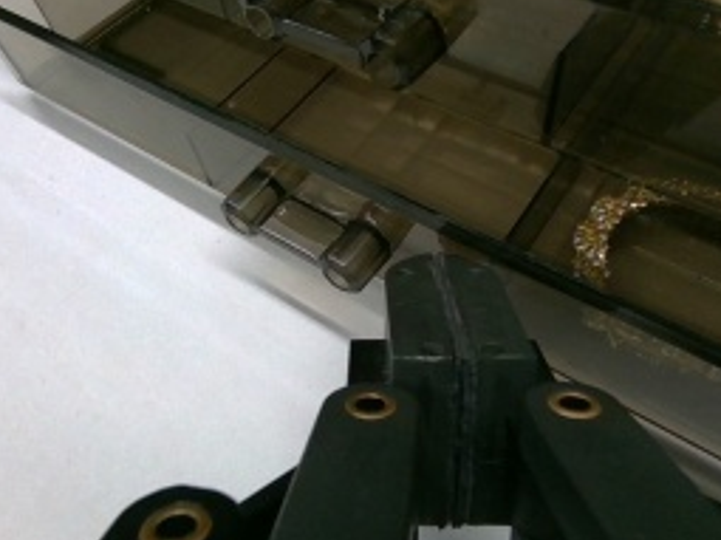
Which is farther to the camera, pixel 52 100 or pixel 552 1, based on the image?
pixel 52 100

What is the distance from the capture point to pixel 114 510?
4.45 inches

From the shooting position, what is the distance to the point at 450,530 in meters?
0.098

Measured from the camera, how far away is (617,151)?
0.296ft

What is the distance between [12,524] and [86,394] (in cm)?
2.6

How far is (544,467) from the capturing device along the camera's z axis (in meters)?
0.064

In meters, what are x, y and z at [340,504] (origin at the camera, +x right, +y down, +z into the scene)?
(-0.002, 0.021, 0.056)

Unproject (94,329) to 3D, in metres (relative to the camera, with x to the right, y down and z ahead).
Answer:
(-0.058, 0.013, 0.135)

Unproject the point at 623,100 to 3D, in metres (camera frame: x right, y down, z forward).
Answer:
(0.037, -0.024, 0.084)

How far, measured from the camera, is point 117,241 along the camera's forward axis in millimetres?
148

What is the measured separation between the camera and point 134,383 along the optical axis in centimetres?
12.7

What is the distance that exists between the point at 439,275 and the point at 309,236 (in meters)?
0.026

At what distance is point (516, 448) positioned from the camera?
76 mm

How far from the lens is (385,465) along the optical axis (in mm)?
62

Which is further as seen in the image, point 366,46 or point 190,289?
point 190,289

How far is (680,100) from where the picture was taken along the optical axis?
7.9 cm

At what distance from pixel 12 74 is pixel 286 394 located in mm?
141

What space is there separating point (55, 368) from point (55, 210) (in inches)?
1.79

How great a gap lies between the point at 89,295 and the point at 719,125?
5.00 inches

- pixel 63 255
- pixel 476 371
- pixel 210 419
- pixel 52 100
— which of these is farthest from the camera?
pixel 52 100

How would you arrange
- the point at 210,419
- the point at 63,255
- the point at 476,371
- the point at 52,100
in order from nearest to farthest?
the point at 476,371
the point at 210,419
the point at 63,255
the point at 52,100

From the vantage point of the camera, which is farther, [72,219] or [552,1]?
[72,219]

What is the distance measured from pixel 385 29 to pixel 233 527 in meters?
0.071
